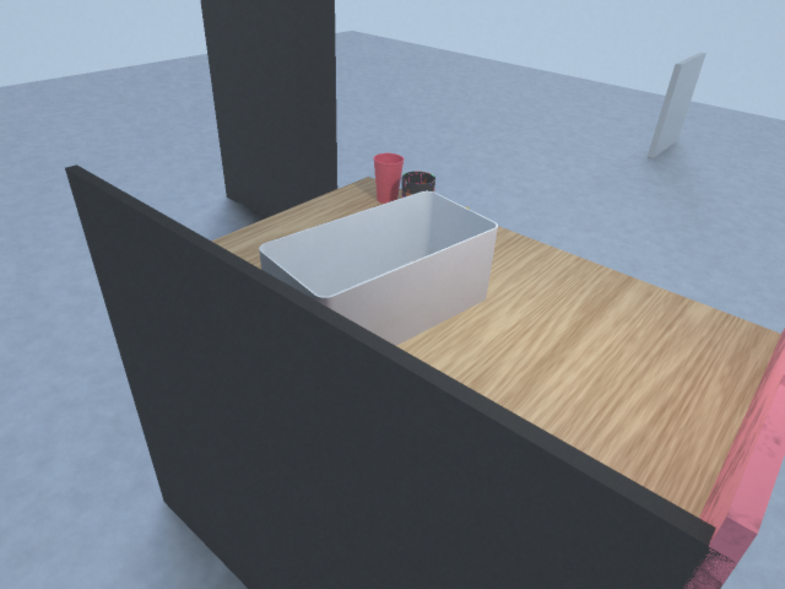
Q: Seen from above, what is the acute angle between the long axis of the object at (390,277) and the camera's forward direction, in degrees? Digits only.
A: 48
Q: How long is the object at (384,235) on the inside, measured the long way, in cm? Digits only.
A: 37
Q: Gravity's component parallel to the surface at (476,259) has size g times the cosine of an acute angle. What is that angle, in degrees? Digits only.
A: 0
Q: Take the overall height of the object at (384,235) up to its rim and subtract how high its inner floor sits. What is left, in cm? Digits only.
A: 15
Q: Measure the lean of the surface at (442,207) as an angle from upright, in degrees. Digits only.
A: 0
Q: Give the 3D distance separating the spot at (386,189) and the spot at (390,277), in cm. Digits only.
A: 56
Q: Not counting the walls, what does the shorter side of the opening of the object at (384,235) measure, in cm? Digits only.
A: 18
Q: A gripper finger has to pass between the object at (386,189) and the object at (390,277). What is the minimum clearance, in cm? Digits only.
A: 25
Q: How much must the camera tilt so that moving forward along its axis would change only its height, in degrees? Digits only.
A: 56
